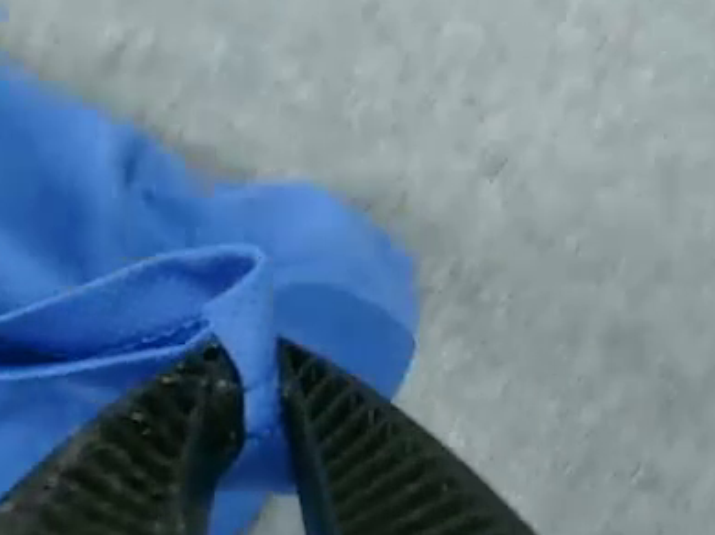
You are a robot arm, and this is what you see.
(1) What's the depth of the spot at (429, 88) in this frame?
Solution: Estimated at 32.0 cm.
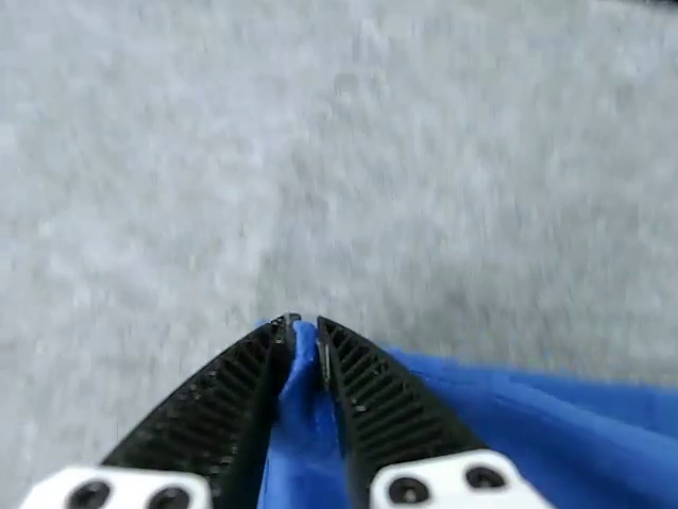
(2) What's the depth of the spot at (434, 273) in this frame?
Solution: Estimated at 22.4 cm.
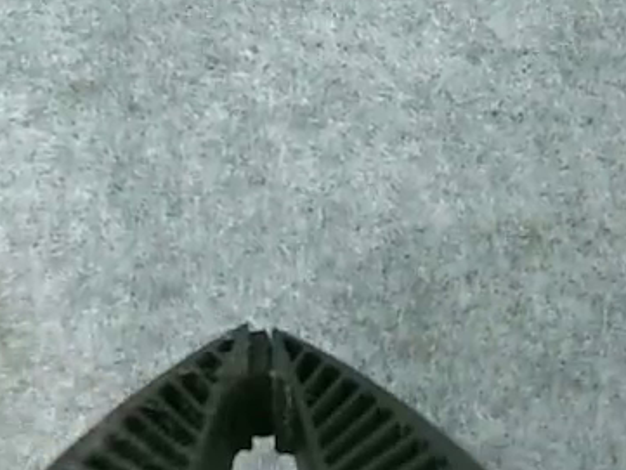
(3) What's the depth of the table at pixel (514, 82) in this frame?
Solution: Estimated at 20.6 cm.
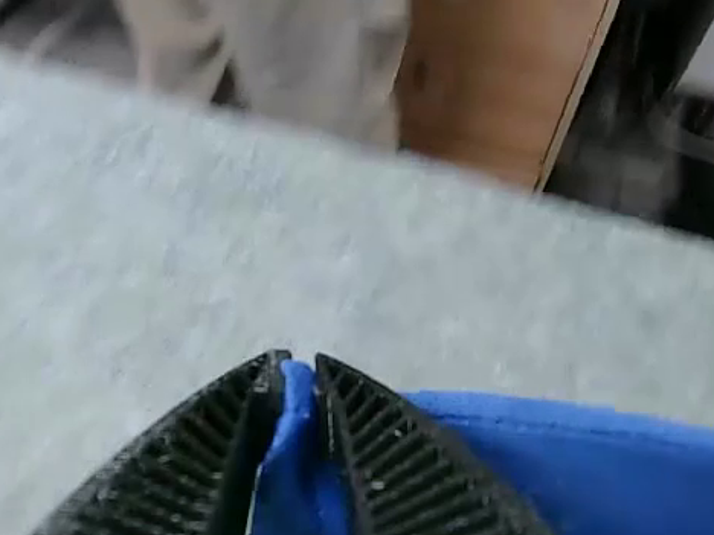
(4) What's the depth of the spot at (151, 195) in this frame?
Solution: Estimated at 44.1 cm.
